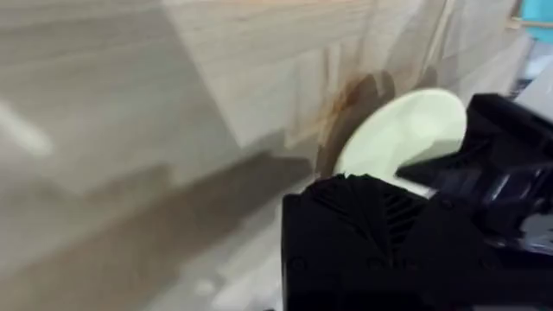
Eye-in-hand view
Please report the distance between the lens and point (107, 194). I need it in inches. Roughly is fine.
Around 4 in

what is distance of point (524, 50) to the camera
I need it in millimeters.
Around 850 mm

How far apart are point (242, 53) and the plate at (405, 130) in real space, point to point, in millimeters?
Around 134 mm

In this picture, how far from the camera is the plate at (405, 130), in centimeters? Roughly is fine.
Around 21 cm

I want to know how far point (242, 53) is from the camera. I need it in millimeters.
Around 126 mm

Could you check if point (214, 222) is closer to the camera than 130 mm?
Nope

